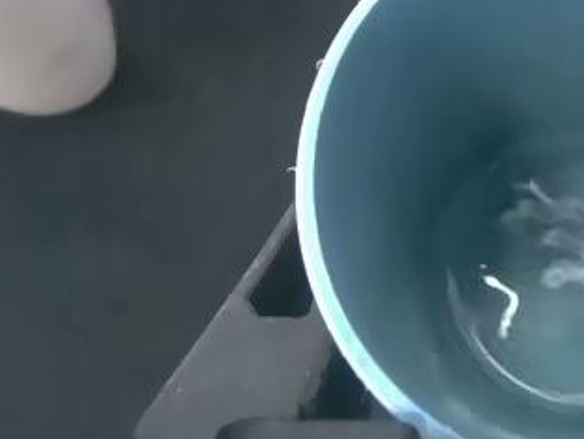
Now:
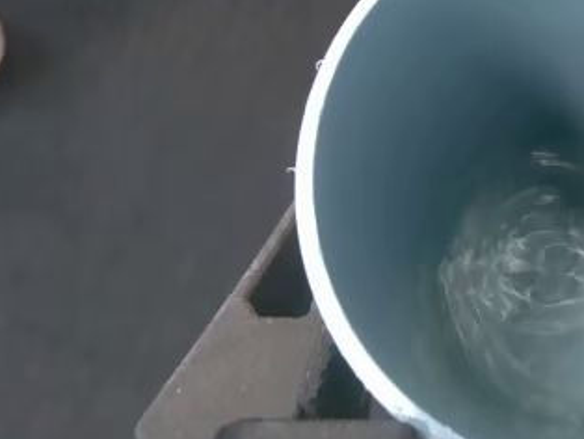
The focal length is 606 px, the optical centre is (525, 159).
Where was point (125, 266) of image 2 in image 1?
hidden
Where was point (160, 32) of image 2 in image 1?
[286, 79]
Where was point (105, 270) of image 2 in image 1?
[216, 312]
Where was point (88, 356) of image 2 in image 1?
hidden
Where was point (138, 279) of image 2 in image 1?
hidden
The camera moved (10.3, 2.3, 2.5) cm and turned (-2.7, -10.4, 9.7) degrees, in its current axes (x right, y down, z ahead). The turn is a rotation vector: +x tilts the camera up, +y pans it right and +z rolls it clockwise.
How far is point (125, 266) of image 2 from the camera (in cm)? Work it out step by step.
Match in image 1: hidden, so can't triangulate
Depth by eye ≈ 24.7 cm
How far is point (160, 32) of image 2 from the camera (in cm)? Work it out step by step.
Match in image 1: (286, 79)
Lens distortion: small
With the camera's turn undone = (286, 79) rotated by (2.7, 10.4, -9.7) degrees = (393, 85)
Disparity in x = 393 - 160 = 233 px
Pixels from centre = 393 - 525 = -132 px
Depth = (focal length × move right - pixels from centre × move ahead) / disparity = (606 × 10.3 - (-132) × 2.5) / 233 = (6241.8 - (-330)) / 233 = 6571.8 / 233 = 28.2 cm
